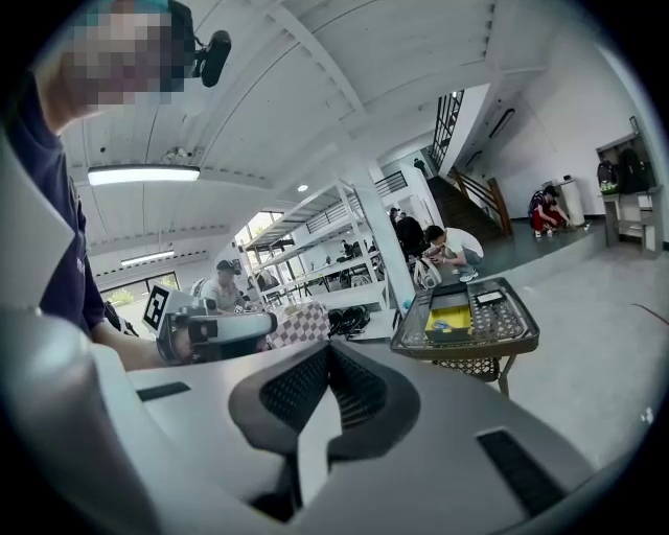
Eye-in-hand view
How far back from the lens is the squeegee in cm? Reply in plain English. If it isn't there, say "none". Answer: none
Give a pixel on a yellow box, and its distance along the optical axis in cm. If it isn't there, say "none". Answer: (x=452, y=318), 65 cm
